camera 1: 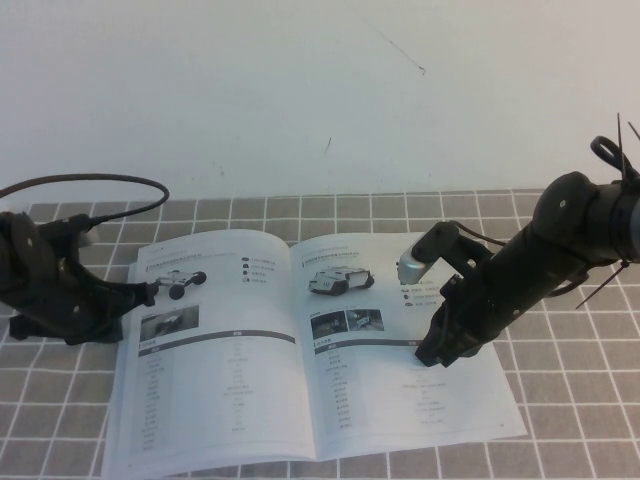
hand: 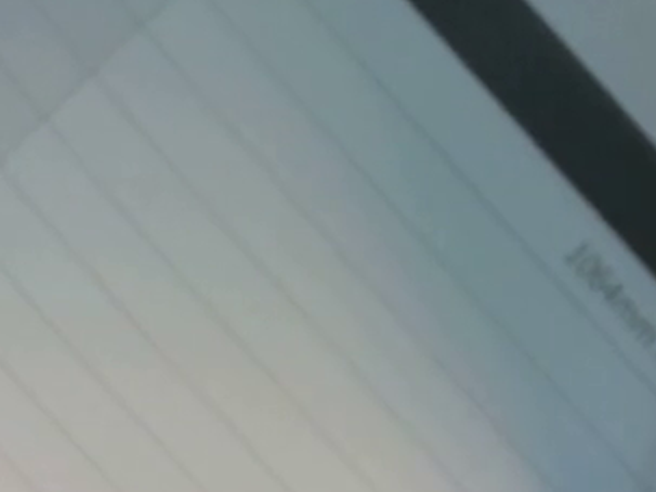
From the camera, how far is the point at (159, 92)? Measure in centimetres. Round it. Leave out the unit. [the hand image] 13
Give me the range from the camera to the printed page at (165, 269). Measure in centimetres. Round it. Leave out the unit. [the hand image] 12
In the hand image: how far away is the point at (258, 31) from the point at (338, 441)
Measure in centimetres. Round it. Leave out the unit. 4
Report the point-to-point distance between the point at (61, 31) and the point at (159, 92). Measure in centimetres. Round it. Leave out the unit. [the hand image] 1
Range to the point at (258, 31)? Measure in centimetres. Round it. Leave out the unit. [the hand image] 12
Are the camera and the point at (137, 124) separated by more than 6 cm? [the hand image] yes
